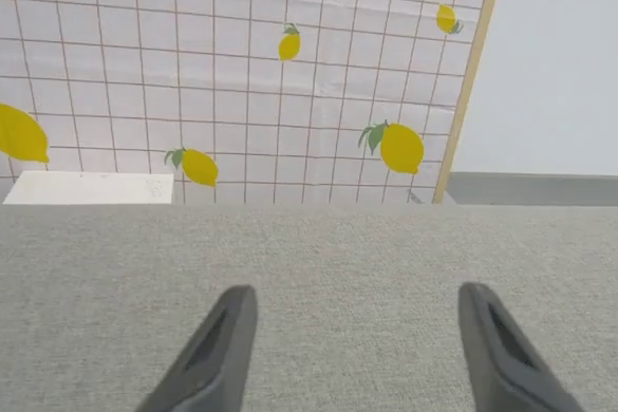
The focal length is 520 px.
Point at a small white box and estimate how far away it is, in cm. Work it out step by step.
Position in the image: (88, 188)
Edge pixels: (11, 188), (173, 188)
Size in pixels = 173 − 11 = 162 px
Physical size ≈ 21.7 cm
Depth = focal length × physical size ÷ size in pixels = 520 × 21.7 ÷ 162 = 69.7 cm
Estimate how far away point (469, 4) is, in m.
0.731
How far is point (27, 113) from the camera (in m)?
0.699
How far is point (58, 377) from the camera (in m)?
0.201
